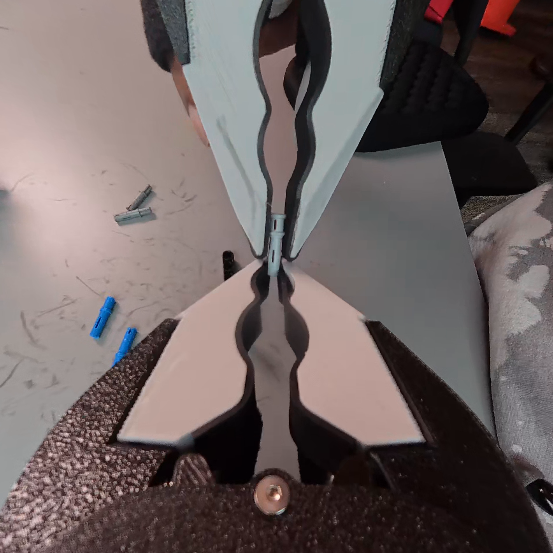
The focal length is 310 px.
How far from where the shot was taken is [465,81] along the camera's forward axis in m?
0.303

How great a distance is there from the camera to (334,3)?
9.7 centimetres

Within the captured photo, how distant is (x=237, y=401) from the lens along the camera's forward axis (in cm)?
7.0

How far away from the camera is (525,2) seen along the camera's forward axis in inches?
87.58

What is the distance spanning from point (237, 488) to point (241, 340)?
0.044 metres

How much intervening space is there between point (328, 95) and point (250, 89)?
0.025 metres

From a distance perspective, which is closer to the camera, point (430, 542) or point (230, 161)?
point (430, 542)

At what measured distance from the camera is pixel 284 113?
28.4cm

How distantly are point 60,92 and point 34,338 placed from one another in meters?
0.211

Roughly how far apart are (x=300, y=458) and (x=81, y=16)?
1.417ft

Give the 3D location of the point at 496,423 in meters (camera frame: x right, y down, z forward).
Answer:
(0.124, 0.083, 0.170)

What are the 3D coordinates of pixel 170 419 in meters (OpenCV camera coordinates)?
(-0.023, 0.031, 0.066)

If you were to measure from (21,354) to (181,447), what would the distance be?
15.5 cm

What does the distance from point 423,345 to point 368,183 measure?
13.3 cm

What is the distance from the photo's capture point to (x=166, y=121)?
264 millimetres

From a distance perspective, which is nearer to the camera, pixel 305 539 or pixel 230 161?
pixel 305 539

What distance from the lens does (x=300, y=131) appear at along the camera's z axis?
11.4cm

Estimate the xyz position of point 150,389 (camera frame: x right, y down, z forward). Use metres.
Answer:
(-0.030, 0.027, 0.073)

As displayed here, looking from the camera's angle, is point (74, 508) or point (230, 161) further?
point (230, 161)

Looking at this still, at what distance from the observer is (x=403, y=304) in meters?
0.204

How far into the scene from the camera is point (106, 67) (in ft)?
0.944
